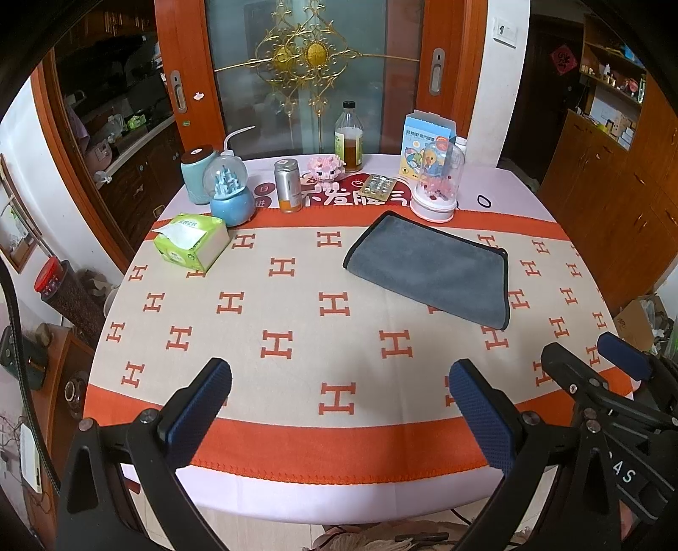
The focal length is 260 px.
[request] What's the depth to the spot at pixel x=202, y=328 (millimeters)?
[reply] approx. 378 mm
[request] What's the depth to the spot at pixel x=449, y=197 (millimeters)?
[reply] approx. 502 mm
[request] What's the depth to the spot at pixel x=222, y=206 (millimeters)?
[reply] approx. 481 mm
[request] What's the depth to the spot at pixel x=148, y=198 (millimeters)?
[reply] approx. 1265 mm
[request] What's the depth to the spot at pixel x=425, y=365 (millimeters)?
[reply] approx. 343 mm
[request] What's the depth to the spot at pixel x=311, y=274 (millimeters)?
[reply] approx. 443 mm
